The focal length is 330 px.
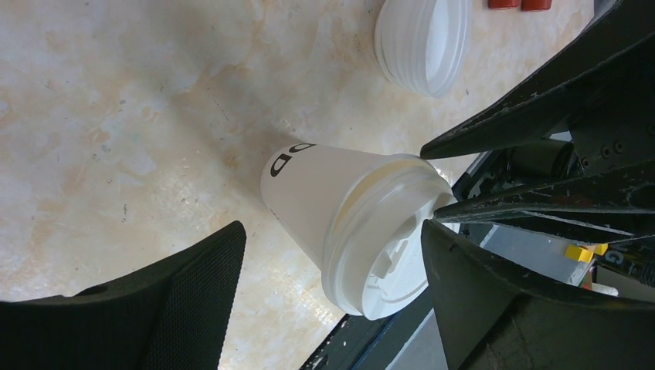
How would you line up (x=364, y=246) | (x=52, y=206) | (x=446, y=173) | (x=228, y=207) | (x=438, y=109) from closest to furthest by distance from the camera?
(x=364, y=246), (x=52, y=206), (x=228, y=207), (x=438, y=109), (x=446, y=173)

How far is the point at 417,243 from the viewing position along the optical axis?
16.8cm

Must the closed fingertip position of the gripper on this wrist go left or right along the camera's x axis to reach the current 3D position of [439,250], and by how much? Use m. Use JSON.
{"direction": "right", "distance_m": 0.039}

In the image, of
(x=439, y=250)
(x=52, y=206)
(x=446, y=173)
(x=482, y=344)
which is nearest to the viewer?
(x=482, y=344)

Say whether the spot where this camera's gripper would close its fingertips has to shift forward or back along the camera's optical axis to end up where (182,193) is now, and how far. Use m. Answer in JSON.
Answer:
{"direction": "forward", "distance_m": 0.072}

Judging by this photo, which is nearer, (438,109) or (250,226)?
(250,226)

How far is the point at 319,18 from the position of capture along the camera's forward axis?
0.241 m

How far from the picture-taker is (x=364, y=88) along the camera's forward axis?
0.281 m

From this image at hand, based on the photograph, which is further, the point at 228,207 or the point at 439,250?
the point at 228,207

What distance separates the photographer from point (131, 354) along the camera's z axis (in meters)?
0.067

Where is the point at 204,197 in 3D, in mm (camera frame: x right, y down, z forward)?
(-89, 9, 230)

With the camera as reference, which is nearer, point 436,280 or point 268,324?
point 436,280

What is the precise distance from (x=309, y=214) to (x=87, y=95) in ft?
0.445

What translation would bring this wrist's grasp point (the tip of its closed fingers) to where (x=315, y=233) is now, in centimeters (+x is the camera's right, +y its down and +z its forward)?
(-0.9, 0.5, 2.2)

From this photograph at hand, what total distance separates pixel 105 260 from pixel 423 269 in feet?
0.631

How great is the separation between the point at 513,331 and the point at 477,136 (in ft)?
0.331

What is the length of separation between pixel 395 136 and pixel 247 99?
14.8 cm

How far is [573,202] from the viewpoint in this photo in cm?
12.0

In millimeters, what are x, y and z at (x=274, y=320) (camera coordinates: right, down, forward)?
(-52, 121, 296)

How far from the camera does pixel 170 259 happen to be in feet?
0.327

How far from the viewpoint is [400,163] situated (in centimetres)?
16.5

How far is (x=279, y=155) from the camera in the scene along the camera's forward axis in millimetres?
241

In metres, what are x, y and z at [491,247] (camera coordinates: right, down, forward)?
(0.230, 0.090, 0.482)

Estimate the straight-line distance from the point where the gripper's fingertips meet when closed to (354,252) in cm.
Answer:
1.5

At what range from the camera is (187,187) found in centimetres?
22.1

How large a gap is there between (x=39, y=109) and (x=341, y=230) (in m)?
0.166

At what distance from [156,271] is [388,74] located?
0.784ft
